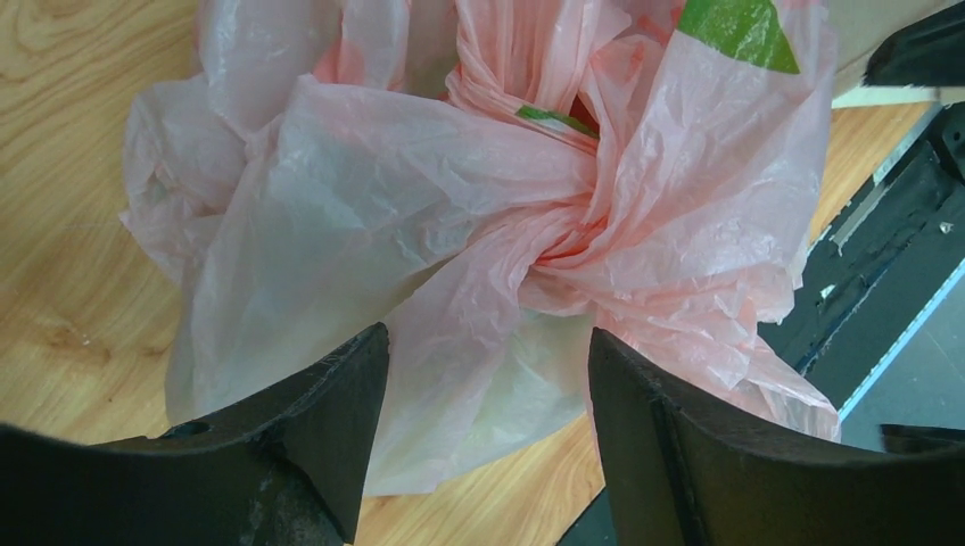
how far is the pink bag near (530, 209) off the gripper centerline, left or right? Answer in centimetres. right by 1.2 cm
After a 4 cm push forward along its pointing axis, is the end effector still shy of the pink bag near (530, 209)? no
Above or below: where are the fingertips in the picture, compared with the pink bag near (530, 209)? below
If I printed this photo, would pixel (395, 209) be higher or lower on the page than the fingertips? higher
